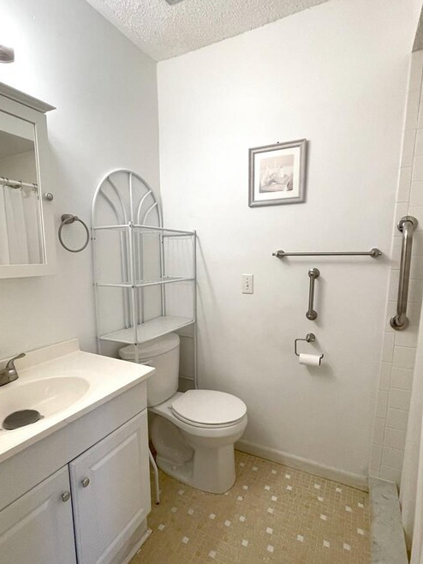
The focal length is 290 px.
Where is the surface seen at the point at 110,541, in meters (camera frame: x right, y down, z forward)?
(-0.39, 1.01, 1.06)

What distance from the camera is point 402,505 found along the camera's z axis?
127 cm

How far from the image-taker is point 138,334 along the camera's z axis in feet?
5.25

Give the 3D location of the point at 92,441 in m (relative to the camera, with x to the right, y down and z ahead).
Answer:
(-0.42, 0.56, 0.98)

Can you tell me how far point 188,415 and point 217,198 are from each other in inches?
50.5

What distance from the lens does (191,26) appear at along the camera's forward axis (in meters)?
1.67

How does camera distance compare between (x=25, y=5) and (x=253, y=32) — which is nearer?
(x=25, y=5)

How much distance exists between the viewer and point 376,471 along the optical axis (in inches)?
58.7

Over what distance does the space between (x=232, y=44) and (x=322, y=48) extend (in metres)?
0.51

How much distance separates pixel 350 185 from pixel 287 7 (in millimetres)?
931

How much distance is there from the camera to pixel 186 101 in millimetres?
1905

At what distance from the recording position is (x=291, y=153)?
1617mm

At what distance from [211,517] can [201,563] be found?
23 cm

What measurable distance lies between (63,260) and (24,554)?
1108 mm

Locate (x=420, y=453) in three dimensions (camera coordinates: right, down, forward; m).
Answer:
(0.74, 0.60, 0.98)

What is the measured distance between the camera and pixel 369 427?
152 cm

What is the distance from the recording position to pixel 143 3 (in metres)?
1.52

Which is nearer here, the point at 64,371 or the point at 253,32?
the point at 64,371

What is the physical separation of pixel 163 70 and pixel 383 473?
2698 mm

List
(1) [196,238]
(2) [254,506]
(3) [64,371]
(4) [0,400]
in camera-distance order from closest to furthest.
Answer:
(4) [0,400]
(3) [64,371]
(2) [254,506]
(1) [196,238]

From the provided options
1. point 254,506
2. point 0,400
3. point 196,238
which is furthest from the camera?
point 196,238

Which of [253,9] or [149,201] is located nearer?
[253,9]

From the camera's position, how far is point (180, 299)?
2.03 metres
